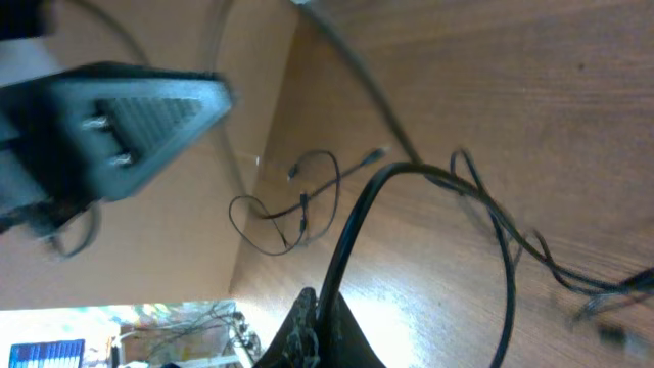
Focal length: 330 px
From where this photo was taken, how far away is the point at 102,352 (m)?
2.112 m

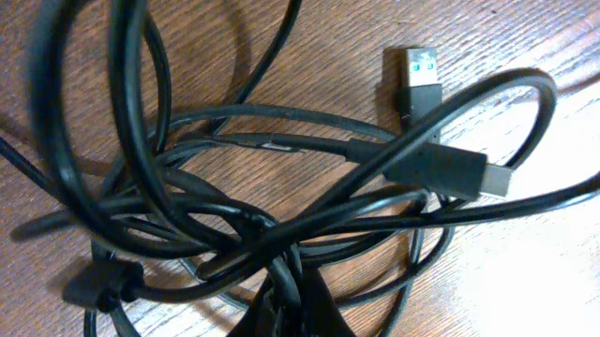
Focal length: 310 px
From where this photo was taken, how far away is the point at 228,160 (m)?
0.110 m

